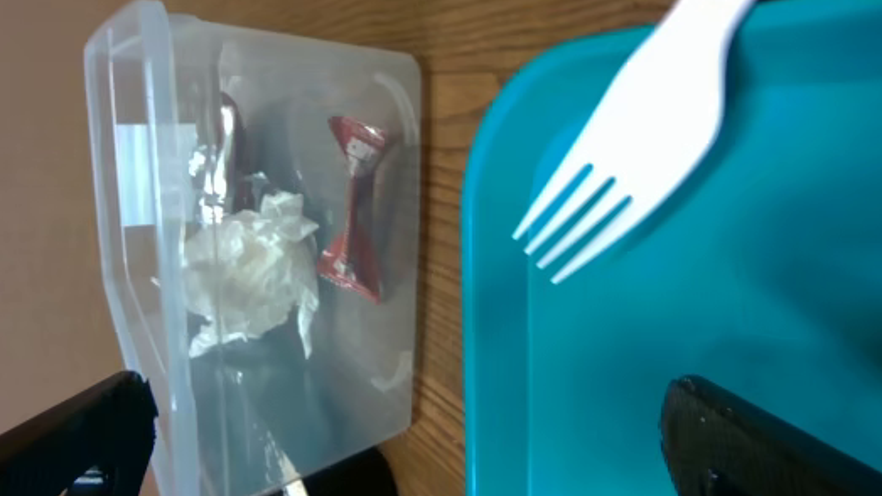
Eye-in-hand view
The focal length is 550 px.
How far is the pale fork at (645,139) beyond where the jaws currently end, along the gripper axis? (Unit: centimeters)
3.8
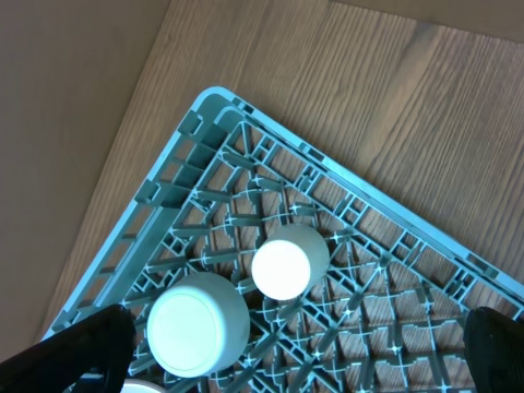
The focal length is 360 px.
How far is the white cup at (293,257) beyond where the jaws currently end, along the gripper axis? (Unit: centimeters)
20.5
